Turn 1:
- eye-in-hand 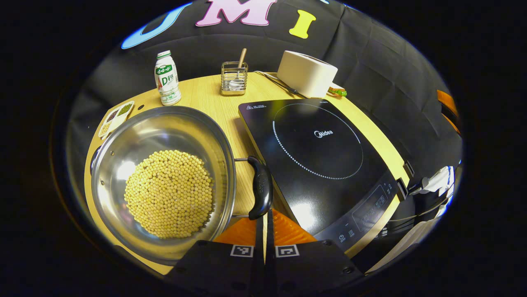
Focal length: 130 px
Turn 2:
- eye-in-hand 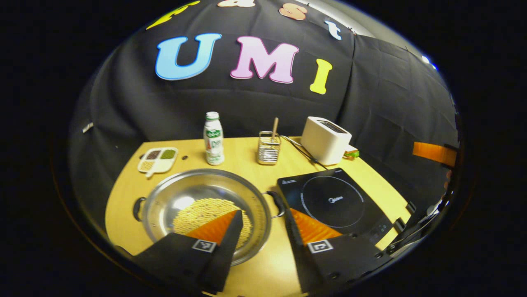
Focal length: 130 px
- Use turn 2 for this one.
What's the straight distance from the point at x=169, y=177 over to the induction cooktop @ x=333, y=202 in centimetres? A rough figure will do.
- 42 centimetres
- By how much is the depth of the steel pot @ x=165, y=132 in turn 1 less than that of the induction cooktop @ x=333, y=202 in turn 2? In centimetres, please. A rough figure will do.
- 9 centimetres
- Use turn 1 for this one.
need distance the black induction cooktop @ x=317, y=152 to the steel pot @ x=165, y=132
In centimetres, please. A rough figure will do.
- 27 centimetres
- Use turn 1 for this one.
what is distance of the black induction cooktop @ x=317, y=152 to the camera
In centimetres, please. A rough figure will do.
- 20 centimetres
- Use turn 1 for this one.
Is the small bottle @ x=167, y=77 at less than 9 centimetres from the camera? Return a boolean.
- false
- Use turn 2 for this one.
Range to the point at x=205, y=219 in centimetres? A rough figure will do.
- 24 centimetres
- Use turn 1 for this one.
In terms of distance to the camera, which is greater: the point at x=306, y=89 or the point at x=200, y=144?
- the point at x=306, y=89
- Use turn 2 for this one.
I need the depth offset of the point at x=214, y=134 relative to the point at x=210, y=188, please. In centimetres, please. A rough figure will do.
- 7 centimetres
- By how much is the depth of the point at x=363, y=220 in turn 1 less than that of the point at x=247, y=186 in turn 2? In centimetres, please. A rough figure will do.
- 17 centimetres
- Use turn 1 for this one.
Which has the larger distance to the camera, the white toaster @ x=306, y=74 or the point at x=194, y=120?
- the white toaster @ x=306, y=74
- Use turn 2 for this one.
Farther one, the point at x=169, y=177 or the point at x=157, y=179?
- the point at x=157, y=179
